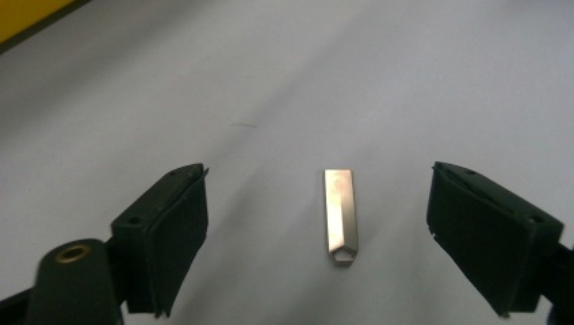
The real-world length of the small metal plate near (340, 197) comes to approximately 3.9 centimetres.
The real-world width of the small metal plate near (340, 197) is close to 1.2 centimetres.
